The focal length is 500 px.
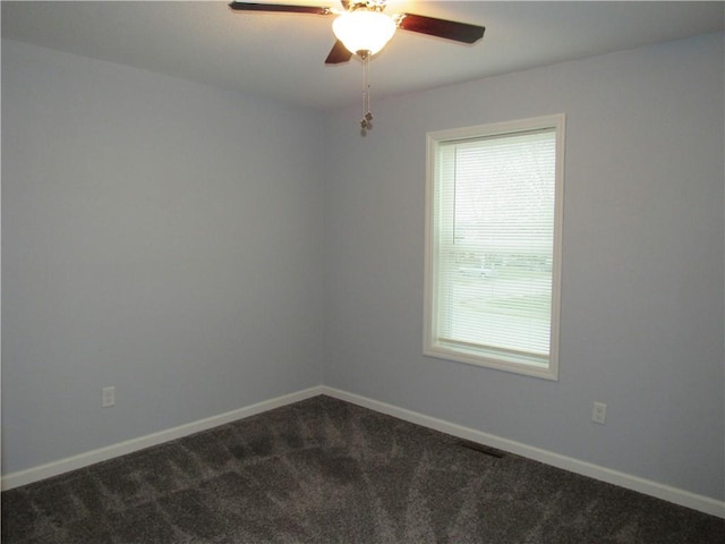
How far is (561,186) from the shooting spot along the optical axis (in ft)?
9.86

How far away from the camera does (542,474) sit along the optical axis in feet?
9.86

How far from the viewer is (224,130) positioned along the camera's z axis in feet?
12.0

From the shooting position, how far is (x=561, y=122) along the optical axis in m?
3.00

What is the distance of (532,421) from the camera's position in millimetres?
3219

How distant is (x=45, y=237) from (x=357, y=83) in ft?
7.11

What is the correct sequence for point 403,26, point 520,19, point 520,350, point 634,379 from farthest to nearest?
point 520,350 → point 634,379 → point 520,19 → point 403,26

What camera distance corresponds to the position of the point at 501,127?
3246 mm

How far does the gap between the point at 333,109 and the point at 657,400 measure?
314 cm

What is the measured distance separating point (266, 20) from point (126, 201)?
148 centimetres

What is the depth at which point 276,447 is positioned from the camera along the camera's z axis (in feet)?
11.0

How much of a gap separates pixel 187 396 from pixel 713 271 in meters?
3.30

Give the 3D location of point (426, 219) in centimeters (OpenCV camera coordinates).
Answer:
(47, -38, 366)

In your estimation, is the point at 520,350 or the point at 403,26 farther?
the point at 520,350

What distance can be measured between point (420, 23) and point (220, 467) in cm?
266

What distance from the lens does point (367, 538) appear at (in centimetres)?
237

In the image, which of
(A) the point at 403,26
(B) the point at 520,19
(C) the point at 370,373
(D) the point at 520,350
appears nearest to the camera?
(A) the point at 403,26

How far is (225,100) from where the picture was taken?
143 inches

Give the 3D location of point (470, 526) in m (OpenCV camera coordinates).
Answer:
(0.53, 1.26, 2.48)

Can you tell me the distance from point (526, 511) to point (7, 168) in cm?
329

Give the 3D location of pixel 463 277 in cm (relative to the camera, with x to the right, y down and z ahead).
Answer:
(73, 4, 359)

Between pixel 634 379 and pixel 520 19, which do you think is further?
pixel 634 379
